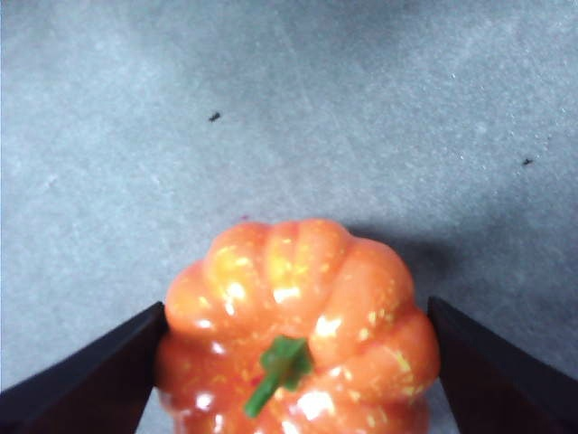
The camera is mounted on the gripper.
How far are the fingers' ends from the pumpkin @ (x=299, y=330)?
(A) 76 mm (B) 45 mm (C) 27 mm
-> C
